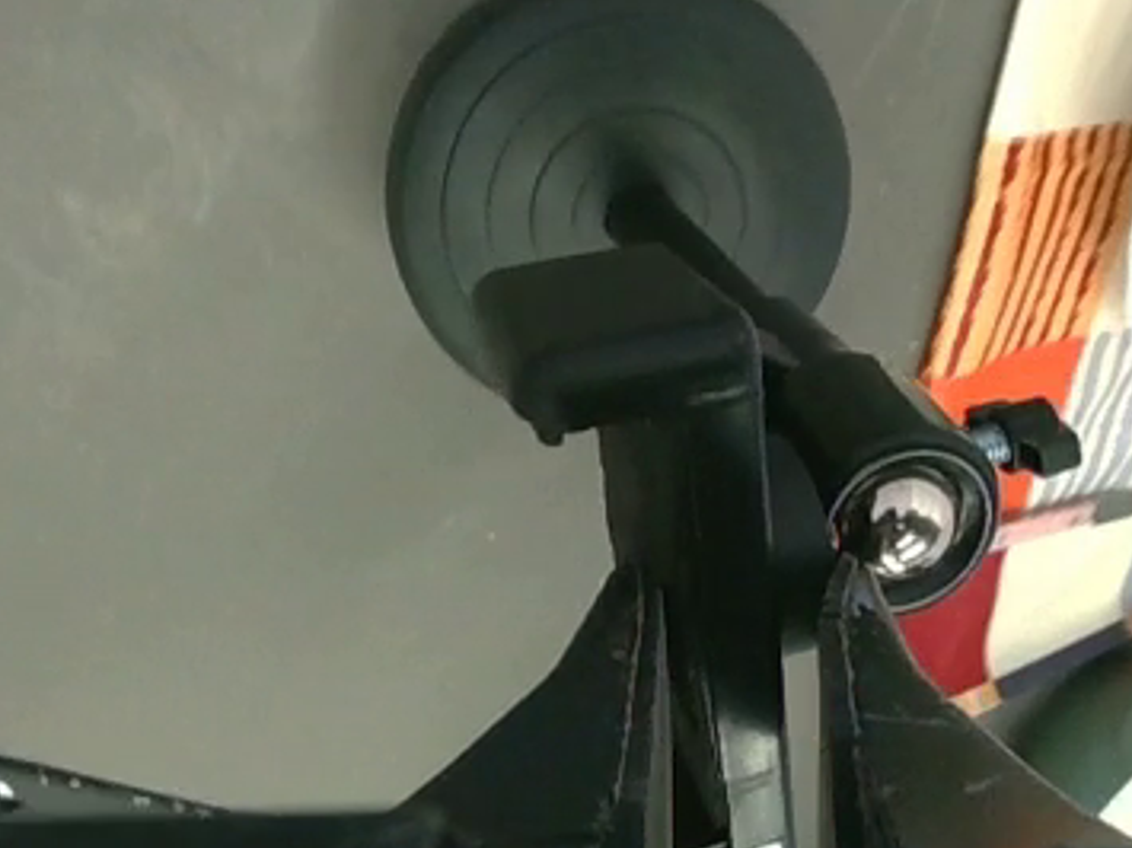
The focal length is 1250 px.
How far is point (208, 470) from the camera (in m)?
0.337
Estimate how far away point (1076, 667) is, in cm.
66.9
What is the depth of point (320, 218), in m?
0.312
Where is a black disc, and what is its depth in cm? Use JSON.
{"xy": [610, 71], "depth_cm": 28.0}
